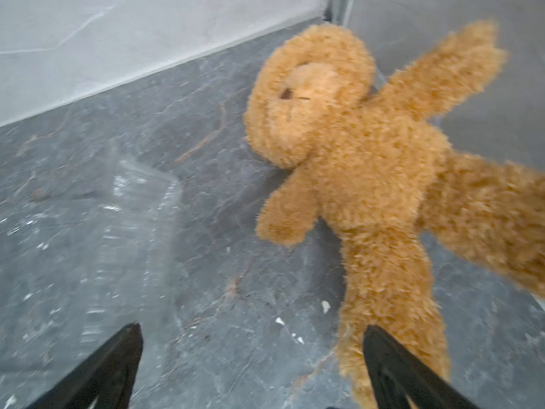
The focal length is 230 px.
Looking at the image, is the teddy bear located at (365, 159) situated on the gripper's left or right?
right
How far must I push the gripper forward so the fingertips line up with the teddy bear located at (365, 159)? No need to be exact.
roughly 5 in
